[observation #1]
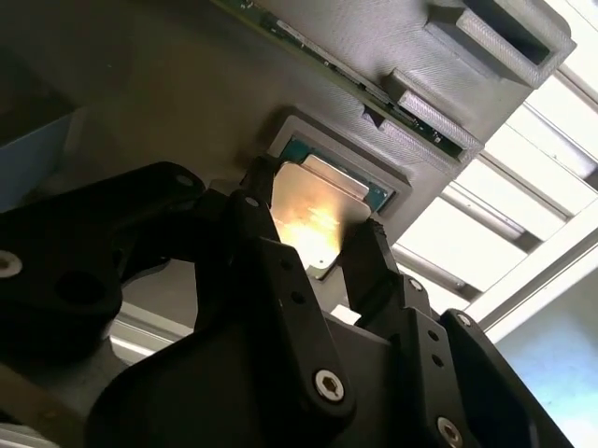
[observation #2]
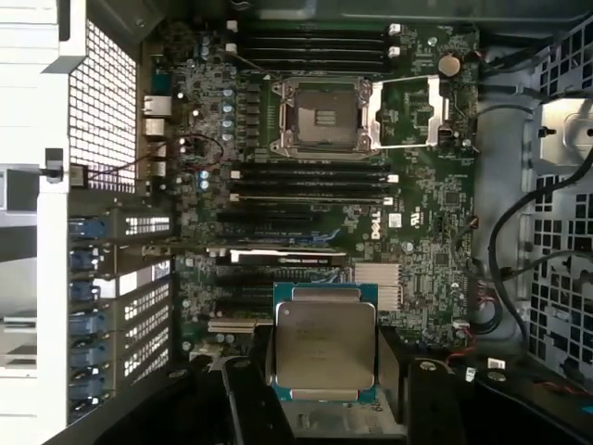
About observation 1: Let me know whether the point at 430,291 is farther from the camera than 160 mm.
yes

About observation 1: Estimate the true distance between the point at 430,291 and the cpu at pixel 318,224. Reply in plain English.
Estimated: 87 mm.

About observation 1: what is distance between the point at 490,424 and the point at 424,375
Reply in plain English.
It comes to 27 mm.

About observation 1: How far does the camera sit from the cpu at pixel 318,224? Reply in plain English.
152 mm from the camera.

